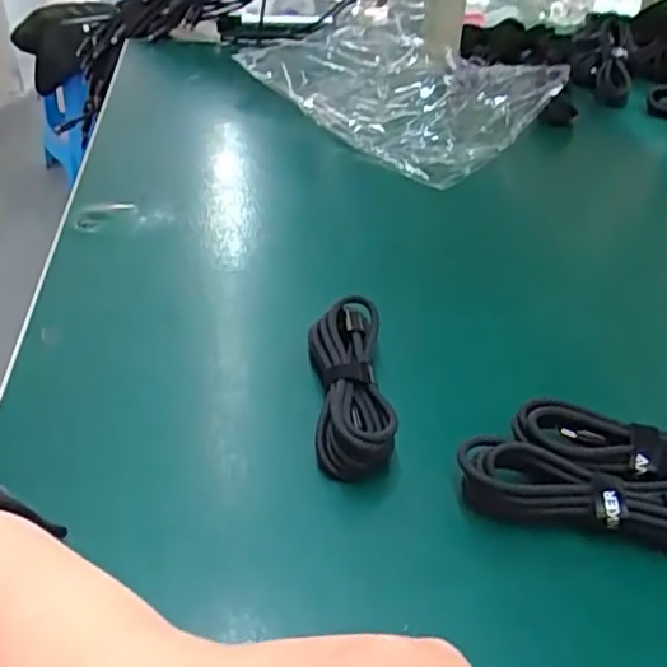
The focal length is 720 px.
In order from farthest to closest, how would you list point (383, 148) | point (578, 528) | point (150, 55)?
point (150, 55) → point (383, 148) → point (578, 528)

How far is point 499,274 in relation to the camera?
57.0 centimetres

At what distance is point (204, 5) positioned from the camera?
2.821ft

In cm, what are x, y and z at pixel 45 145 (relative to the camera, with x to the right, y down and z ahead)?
(-88.4, -57.6, 219.8)

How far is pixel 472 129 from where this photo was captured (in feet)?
2.038

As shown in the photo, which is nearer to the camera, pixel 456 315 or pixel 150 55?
pixel 456 315

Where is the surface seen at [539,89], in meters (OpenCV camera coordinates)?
(0.177, -0.210, 0.622)

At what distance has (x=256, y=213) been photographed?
1.685ft

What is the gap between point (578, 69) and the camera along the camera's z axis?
2.487 feet

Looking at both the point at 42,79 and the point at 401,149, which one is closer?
the point at 401,149

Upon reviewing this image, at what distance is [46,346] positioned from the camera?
37.7 cm

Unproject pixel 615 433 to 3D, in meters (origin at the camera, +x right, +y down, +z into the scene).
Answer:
(0.126, 0.045, 0.320)

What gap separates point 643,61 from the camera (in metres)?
0.787

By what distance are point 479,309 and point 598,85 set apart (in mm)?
323

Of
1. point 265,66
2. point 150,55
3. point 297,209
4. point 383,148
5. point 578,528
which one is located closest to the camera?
point 578,528

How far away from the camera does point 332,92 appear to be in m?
0.687

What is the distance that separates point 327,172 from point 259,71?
0.188 metres

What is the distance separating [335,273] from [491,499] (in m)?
0.270

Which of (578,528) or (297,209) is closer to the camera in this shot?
(578,528)

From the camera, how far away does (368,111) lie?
669 mm

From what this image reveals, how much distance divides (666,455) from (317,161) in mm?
371

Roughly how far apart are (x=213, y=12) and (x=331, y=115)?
13.57 inches

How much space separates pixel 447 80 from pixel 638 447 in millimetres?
457
